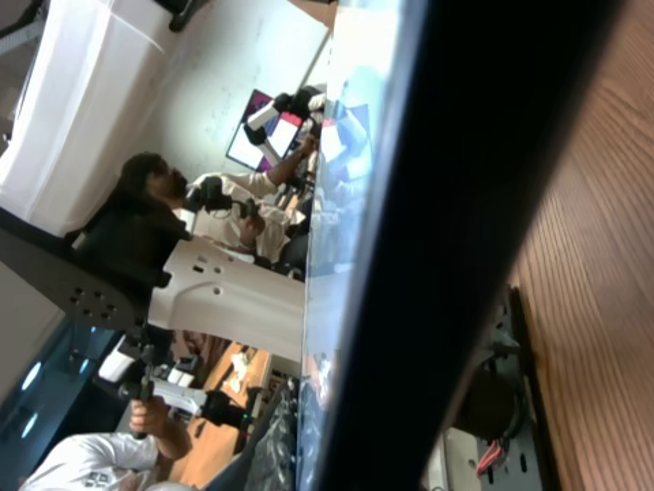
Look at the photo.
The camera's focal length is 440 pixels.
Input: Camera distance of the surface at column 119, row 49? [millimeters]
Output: 213 mm
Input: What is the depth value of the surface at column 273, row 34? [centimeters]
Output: 396.5 cm
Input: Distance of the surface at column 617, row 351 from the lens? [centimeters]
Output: 36.7 cm
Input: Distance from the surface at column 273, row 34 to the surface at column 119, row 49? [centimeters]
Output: 418.0 cm
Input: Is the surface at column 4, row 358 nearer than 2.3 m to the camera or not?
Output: no
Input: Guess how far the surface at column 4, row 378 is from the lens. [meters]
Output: 4.167 m
